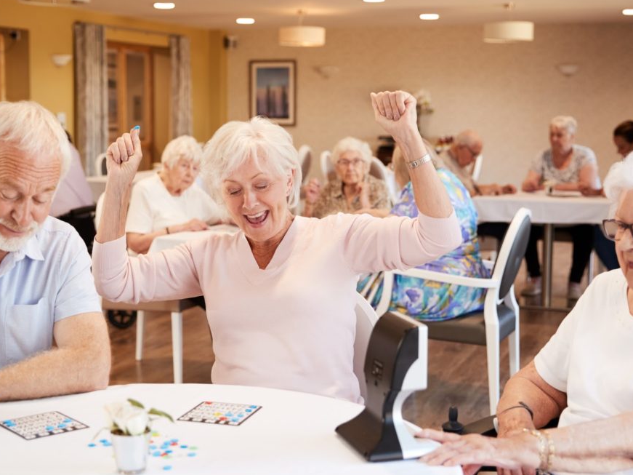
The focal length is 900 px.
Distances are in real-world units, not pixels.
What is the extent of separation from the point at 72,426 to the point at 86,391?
24 centimetres

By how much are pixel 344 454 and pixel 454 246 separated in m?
0.75

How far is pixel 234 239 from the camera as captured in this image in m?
2.35

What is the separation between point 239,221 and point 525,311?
14.6 ft

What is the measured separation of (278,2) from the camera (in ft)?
31.8

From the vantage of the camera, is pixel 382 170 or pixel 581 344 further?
pixel 382 170

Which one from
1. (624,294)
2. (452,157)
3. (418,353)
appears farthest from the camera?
(452,157)

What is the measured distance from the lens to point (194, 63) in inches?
535

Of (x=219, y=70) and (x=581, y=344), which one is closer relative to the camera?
(x=581, y=344)

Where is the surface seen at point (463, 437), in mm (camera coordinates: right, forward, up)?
(261, 1613, -356)

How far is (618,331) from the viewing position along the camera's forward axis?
1.97 m

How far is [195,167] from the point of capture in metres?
5.00

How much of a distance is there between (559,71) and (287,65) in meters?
3.97

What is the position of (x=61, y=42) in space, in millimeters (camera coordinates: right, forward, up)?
(-3029, 10699, 2312)

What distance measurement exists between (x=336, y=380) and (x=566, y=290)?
5.29 m

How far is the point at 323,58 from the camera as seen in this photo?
13440mm

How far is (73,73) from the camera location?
10887 millimetres

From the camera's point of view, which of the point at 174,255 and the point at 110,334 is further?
the point at 110,334

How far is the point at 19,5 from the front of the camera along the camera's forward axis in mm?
9946

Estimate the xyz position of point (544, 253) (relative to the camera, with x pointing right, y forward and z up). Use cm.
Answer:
(160, 638, -11)

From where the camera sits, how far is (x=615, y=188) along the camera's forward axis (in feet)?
6.45

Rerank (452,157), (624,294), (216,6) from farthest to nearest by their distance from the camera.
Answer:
1. (216,6)
2. (452,157)
3. (624,294)

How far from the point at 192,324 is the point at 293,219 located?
3758mm
